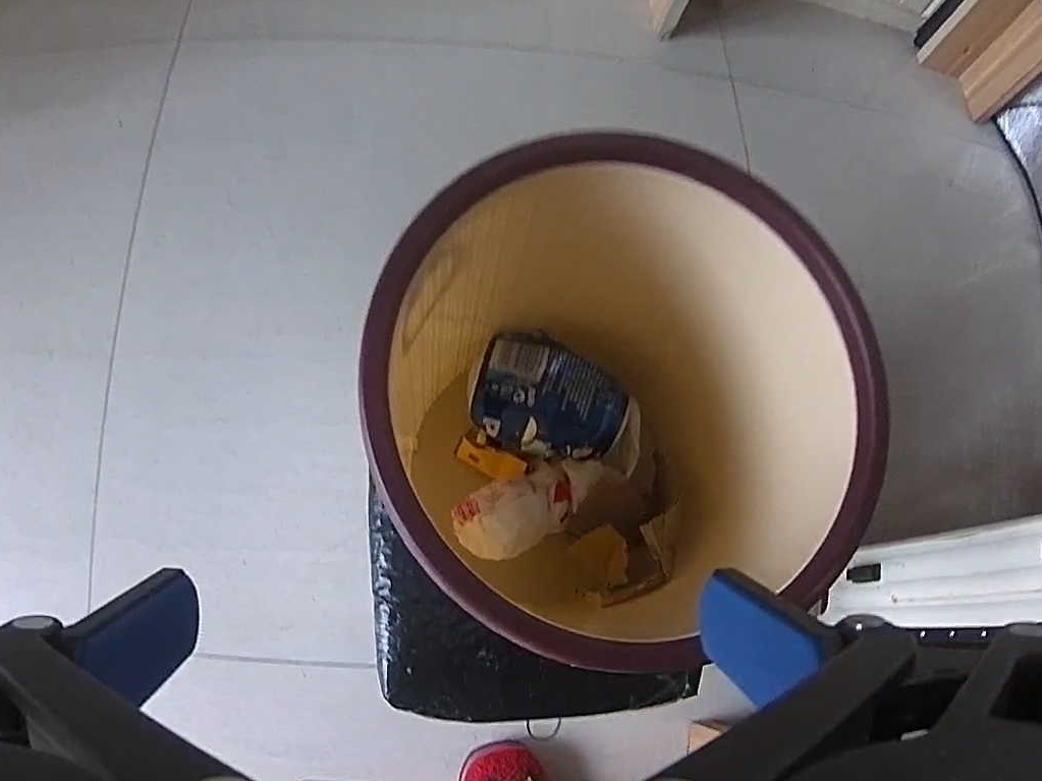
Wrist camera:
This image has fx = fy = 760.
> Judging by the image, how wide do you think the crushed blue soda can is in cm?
about 10.6 cm
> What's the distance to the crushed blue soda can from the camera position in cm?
about 50.0 cm
